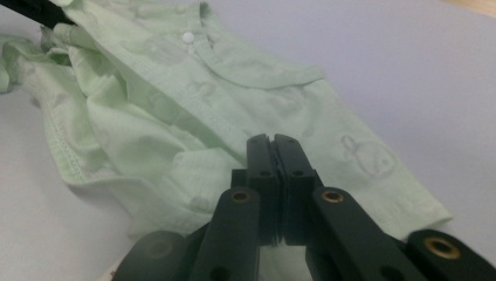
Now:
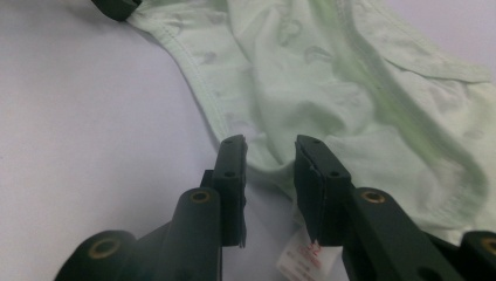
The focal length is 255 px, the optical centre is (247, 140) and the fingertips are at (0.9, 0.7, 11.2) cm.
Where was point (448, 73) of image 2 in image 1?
[284, 81]
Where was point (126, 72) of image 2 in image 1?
out of view
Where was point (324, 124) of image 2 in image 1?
[168, 154]
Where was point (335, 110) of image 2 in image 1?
[173, 141]
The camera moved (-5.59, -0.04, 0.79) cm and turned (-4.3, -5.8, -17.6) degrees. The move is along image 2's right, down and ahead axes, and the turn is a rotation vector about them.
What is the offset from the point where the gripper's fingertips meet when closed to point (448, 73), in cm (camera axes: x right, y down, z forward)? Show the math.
Match in image 1: (284, 81)
Lens distortion: small
Without the rotation = (284, 81) rotated by (4.3, 5.8, 17.6) degrees = (331, 78)
Disparity in x = 331 - 448 = -117 px
Pixels from centre = 331 - 247 = 84 px
Depth = (focal length * move right - pixels from centre * move ahead) / disparity = (255 * (-5.59) - 84 * 0.79) / (-117) = (-1425.45 - 66.36) / (-117) = -1491.81 / (-117) = 12.8 cm
Right of the camera = (x - centre x) * depth / focal length = (448 - 247) * 12.8 / 255 = 10.1 cm
Down from the camera = (y - centre y) * depth / focal length = (73 - 140) * 12.8 / 255 = -3.4 cm
From the fingertips = (right, down, depth) - fingertips = (10.1, -3.4, 12.8) - (0.9, 0.7, 11.2) = (9.2, -4.1, 1.6) cm
Would closing now pinch that exact spot? no
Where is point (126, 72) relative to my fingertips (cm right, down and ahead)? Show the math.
Match in image 1: out of view, so can't triangulate
Depth ~ 13.9 cm
Right of the camera = (x - centre x) * depth / focal length = (126 - 247) * 13.9 / 255 = -6.6 cm
Down from the camera = (y - centre y) * depth / focal length = (72 - 140) * 13.9 / 255 = -3.7 cm
From the fingertips = (right, down, depth) - fingertips = (-6.6, -3.7, 13.9) - (0.9, 0.7, 11.2) = (-7.5, -4.4, 2.7) cm
Would closing now pinch that exact spot? no
